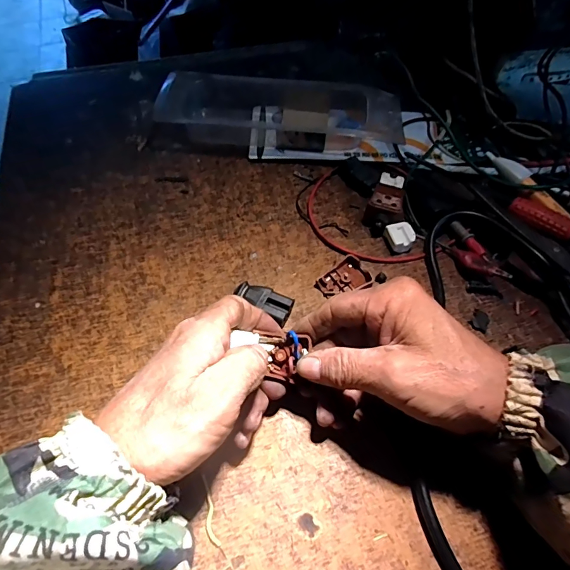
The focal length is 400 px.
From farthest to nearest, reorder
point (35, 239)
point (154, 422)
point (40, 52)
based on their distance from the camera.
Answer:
point (40, 52) → point (35, 239) → point (154, 422)

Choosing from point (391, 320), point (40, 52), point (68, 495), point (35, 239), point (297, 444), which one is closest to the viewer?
point (68, 495)

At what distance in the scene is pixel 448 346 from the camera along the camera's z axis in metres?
0.219

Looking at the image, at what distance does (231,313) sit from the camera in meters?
0.247

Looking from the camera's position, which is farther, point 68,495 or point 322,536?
point 322,536

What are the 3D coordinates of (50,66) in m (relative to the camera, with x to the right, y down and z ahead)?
(-1.176, -1.097, 2.012)

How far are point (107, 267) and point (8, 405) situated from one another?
0.404ft

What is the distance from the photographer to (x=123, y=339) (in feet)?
1.004

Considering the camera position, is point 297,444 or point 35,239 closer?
point 297,444

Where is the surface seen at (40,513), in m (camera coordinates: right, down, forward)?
(-0.096, 0.090, 0.157)

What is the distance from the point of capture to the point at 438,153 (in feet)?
1.378

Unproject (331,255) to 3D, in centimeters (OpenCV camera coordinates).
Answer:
(4.1, -2.6, 35.3)

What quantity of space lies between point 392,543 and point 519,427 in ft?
0.346

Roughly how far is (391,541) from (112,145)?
0.427m

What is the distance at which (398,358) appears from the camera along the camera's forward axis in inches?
8.61

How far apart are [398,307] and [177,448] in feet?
0.455

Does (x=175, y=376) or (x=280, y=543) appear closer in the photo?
(x=175, y=376)

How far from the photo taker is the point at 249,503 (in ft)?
0.819

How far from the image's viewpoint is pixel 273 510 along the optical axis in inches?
9.77

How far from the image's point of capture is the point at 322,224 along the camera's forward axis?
373 mm

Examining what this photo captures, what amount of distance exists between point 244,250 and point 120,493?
0.219 metres

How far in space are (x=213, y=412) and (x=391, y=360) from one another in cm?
9.8

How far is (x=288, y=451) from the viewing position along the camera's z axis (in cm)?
26.6
